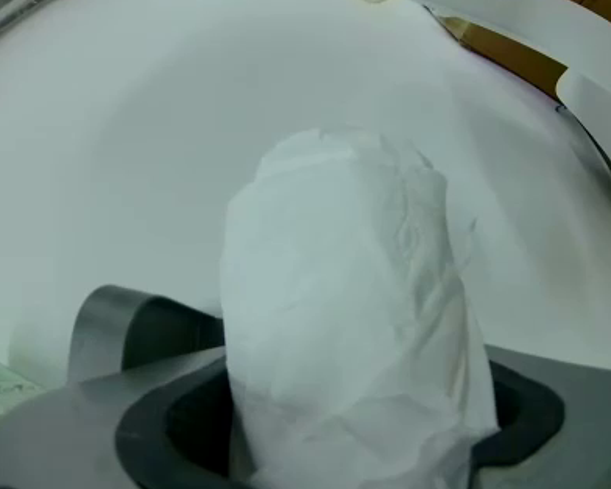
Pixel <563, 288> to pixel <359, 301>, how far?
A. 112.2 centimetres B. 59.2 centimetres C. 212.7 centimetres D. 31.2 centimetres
D.
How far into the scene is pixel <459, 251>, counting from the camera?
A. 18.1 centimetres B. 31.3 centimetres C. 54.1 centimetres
A.
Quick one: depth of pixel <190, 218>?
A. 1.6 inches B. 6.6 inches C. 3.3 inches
B.
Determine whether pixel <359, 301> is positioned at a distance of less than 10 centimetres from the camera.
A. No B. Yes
B.
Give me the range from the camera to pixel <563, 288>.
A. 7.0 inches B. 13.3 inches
A.
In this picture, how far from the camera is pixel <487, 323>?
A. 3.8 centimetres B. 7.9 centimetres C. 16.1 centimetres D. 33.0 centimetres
C.
